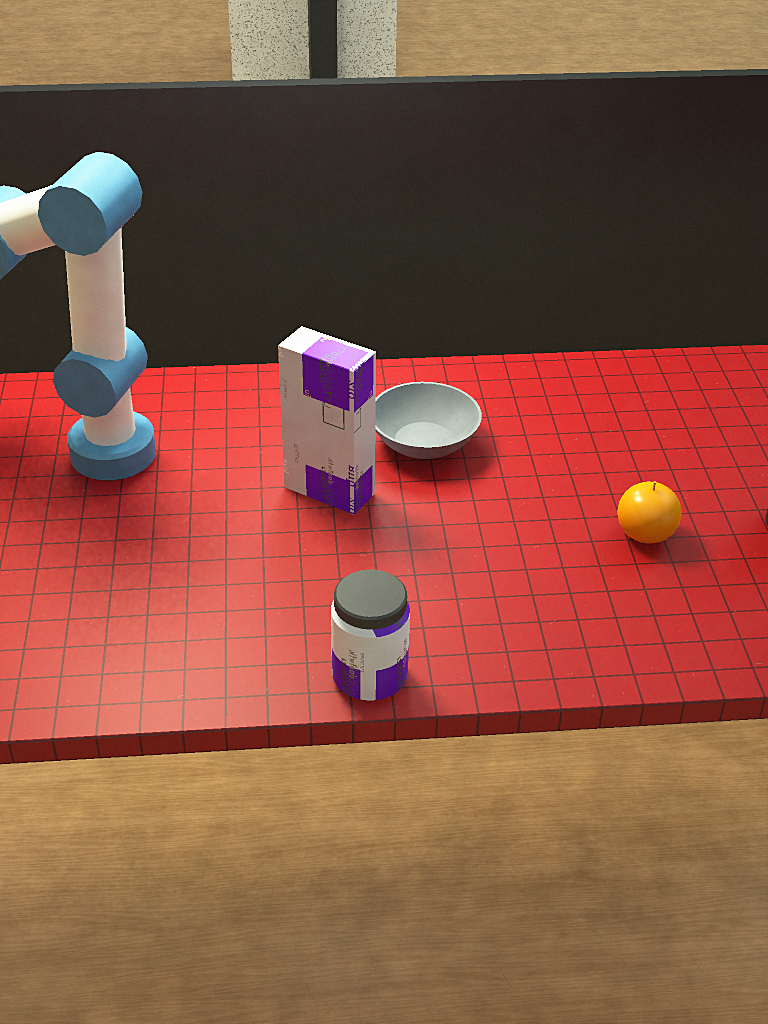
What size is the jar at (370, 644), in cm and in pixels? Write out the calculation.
Real size ≈ 11.5 cm
Edge pixels: (370, 570), (370, 699)
Apparent size = 699 - 570 = 129 px
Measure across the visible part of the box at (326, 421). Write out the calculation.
Real size ≈ 9.8 cm
Edge pixels: (281, 421), (375, 421)
Apparent size = 375 - 281 = 94 px
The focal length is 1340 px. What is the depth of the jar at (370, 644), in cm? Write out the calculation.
Depth = focal length × real size / apparent size = 1340 × 11.5 / 129 = 119.5 cm
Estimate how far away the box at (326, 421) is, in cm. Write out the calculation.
Depth = focal length × real size / apparent size = 1340 × 9.8 / 94 = 139.7 cm
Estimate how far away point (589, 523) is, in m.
1.382
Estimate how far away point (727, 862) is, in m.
2.053
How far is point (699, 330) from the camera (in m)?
1.981
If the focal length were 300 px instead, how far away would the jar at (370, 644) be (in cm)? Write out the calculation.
Depth = focal length × real size / apparent size = 300 × 11.5 / 129 = 26.7 cm
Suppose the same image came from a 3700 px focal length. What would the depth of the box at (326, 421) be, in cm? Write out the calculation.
Depth = focal length × real size / apparent size = 3700 × 9.8 / 94 = 385.7 cm
